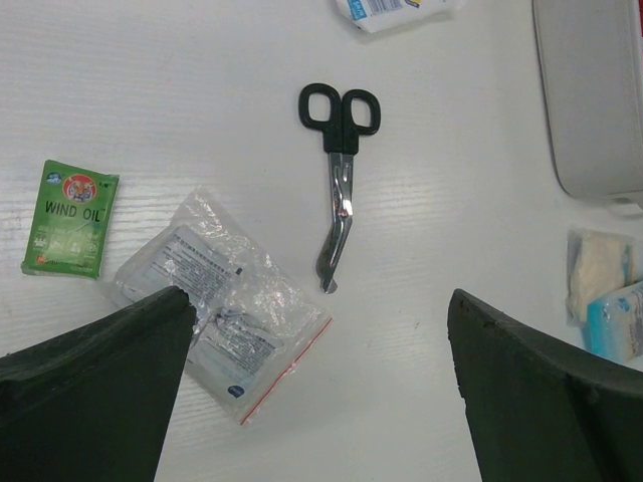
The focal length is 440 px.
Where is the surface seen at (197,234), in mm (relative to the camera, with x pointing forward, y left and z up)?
(260, 74, 4)

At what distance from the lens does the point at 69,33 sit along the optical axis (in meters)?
0.24

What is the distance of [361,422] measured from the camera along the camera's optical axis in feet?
1.01

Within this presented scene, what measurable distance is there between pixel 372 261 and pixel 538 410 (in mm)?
238

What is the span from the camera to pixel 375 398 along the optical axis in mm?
314

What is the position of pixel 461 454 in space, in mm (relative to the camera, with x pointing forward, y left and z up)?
(343, -112, -171)

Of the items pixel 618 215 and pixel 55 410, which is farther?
pixel 618 215

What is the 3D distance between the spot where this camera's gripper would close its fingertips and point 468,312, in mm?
51

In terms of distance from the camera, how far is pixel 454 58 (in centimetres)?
35.6

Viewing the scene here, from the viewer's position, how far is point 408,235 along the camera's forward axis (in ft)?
1.08

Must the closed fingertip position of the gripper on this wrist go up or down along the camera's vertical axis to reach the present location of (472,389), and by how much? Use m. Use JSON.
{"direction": "down", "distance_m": 0.022}

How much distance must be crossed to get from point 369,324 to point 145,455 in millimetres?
216

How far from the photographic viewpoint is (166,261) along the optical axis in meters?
0.25

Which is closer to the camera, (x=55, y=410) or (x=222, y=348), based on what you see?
(x=55, y=410)

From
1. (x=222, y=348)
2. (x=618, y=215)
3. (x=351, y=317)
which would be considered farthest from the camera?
(x=618, y=215)

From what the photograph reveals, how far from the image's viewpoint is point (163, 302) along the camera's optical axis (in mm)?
126

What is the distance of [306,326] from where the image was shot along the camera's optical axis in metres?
0.29

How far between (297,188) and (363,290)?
8.7 cm

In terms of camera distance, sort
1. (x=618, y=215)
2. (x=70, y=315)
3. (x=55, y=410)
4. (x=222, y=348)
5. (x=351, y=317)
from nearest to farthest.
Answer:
(x=55, y=410)
(x=70, y=315)
(x=222, y=348)
(x=351, y=317)
(x=618, y=215)

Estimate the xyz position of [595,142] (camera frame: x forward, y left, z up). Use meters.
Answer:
(0.357, -0.229, 0.083)

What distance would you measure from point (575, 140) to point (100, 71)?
1.209 feet

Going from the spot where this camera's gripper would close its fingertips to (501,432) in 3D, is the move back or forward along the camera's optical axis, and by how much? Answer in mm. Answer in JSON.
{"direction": "back", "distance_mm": 52}

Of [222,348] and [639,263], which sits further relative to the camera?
[639,263]

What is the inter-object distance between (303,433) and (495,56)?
34.3 cm

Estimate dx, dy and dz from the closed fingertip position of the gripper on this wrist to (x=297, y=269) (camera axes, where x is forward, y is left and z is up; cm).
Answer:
(14.4, 1.4, -0.1)

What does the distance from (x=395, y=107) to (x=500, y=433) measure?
27.5 centimetres

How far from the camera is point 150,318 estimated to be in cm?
11.6
